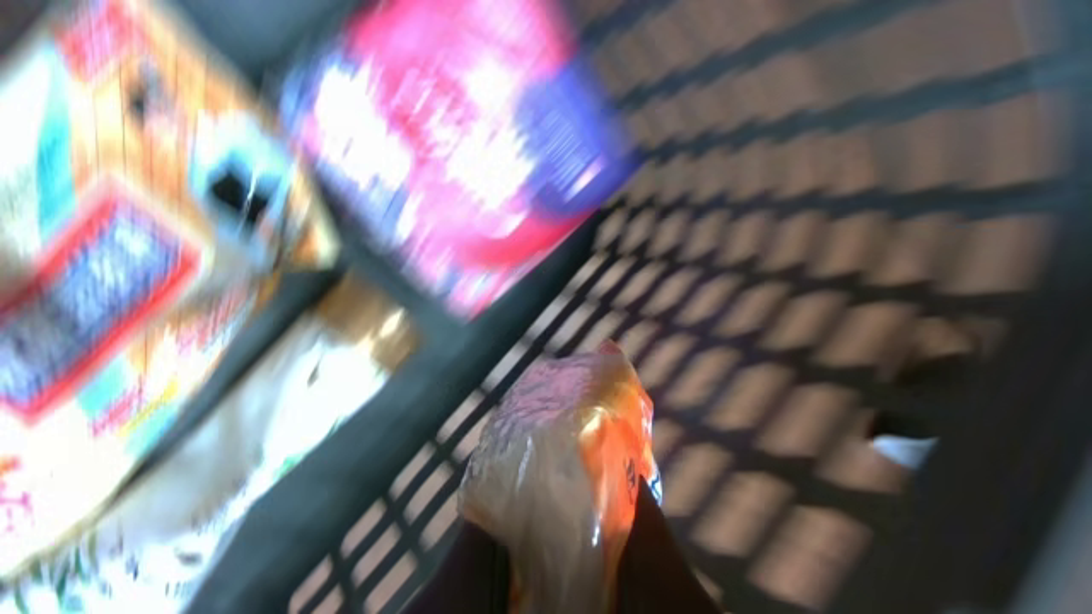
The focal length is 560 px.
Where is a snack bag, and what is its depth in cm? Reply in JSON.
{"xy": [446, 116], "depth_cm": 22.6}
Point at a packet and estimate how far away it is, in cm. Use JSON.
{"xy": [145, 248], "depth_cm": 21.3}
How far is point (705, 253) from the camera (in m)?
0.257
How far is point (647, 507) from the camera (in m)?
0.080
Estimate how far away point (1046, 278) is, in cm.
15.8
